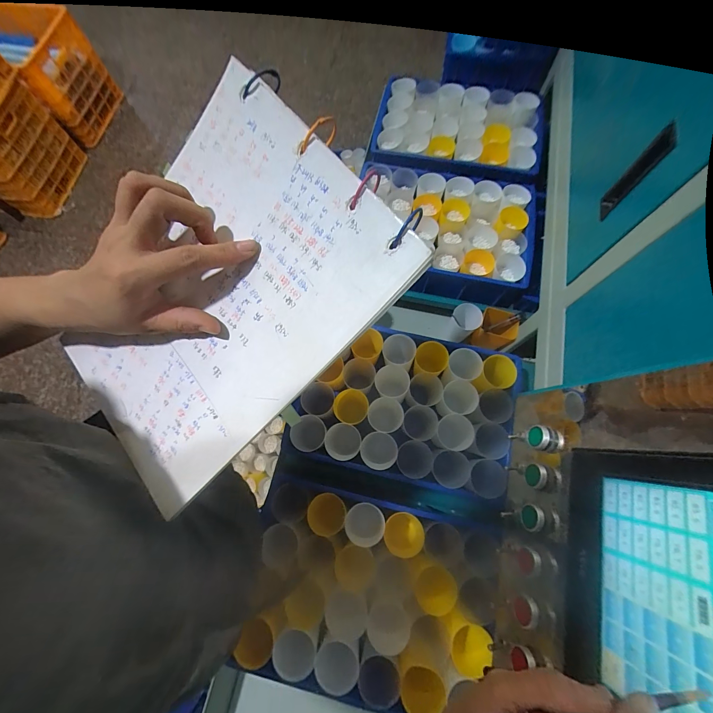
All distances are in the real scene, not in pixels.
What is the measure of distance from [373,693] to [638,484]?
1.484ft

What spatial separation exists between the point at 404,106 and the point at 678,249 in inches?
28.30

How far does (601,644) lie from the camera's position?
0.805ft

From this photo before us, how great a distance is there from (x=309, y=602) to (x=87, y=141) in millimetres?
2059

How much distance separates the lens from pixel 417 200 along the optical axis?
702 millimetres

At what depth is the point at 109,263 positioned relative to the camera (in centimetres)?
20.3

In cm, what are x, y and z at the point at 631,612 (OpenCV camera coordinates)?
(20.8, 19.3, 23.4)

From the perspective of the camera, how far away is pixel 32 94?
4.004ft

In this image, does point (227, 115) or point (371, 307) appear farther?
point (227, 115)

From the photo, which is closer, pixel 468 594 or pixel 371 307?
pixel 371 307

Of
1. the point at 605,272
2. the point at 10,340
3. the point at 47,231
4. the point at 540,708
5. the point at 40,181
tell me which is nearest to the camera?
the point at 540,708

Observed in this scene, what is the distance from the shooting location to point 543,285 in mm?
576

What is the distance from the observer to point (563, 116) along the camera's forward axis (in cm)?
63.6

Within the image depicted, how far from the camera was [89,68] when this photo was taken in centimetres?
132.8

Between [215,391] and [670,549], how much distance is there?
351 mm

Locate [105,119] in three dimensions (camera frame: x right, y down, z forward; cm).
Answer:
(-117.7, -111.0, 145.0)

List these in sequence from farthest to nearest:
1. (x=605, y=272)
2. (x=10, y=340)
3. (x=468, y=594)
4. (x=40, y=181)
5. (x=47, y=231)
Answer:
(x=47, y=231), (x=40, y=181), (x=468, y=594), (x=605, y=272), (x=10, y=340)

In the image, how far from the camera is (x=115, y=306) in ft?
0.70

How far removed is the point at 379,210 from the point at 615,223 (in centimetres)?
42.3

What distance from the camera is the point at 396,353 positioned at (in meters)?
0.62

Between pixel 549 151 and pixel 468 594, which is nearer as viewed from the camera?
pixel 468 594

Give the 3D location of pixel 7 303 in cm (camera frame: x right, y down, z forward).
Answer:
(-28.0, -4.3, 24.8)

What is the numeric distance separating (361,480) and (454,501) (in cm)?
17.1
